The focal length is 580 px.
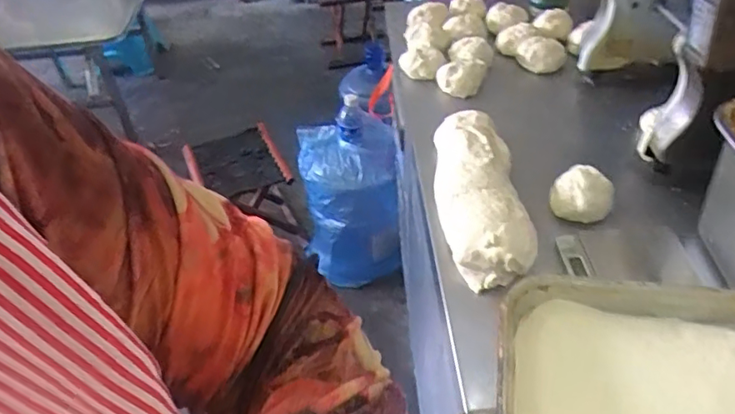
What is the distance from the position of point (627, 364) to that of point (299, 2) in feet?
8.32

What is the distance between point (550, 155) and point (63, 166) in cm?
77.2

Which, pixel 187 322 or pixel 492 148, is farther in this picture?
pixel 492 148

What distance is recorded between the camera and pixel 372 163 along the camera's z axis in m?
1.43

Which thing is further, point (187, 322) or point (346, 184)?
point (346, 184)

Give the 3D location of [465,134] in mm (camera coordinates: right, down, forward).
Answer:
(124, -91, 735)

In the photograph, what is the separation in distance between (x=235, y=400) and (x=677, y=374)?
0.993 feet

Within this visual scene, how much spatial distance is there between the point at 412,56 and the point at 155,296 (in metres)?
0.79

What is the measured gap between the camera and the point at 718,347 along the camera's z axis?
1.363 feet

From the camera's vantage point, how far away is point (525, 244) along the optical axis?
610 millimetres

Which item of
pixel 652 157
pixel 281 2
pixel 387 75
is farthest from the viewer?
pixel 281 2

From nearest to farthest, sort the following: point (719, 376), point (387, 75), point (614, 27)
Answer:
point (719, 376), point (614, 27), point (387, 75)

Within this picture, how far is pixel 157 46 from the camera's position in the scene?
8.806 ft

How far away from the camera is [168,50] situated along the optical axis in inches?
106.29

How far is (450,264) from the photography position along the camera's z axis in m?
0.64

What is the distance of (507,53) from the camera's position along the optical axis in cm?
97.9

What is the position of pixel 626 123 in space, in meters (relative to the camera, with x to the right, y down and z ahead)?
(0.382, -0.124, 0.855)

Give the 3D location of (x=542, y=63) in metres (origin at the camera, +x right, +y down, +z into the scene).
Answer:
(0.273, -0.222, 0.902)

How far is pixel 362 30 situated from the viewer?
2.37 meters

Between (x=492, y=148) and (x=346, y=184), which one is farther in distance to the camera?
(x=346, y=184)

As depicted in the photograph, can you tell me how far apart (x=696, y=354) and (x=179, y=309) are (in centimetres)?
35.8

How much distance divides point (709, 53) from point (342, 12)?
2.03 m

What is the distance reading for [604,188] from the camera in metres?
0.66
